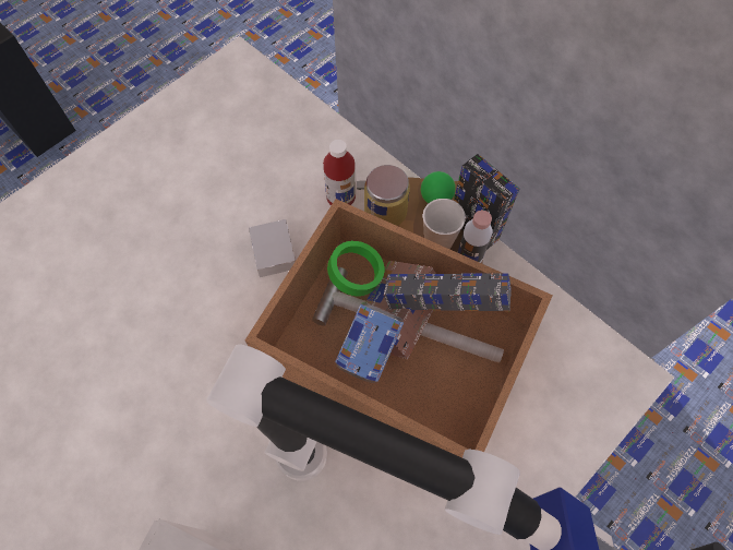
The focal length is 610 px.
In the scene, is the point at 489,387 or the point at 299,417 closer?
the point at 299,417

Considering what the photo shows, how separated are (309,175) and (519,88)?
1.611ft

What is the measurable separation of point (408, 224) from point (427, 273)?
18.6cm

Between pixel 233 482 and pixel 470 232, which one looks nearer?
pixel 233 482

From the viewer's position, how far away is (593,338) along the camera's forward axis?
109.8cm

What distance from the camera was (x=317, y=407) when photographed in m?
0.655

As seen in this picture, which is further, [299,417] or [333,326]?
[333,326]

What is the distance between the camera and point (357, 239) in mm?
1147

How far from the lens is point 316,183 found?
1.240 metres

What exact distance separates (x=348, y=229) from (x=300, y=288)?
0.479 ft

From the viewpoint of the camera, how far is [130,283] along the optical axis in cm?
114.1

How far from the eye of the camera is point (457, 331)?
1.100 meters

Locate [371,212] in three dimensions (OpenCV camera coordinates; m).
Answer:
(0.009, -0.118, 1.155)

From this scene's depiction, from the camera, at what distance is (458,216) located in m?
1.122

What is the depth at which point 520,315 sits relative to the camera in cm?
108.7

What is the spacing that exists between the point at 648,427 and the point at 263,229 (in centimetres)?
114.9

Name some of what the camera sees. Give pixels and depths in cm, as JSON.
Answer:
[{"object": "bottle", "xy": [339, 174], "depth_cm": 111.1}, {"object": "ball", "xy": [437, 187], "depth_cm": 116.1}, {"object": "hammer", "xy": [428, 331], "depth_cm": 107.4}, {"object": "box", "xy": [485, 194], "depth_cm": 104.7}]

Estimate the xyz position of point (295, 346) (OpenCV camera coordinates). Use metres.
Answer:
(-0.128, 0.127, 1.085)
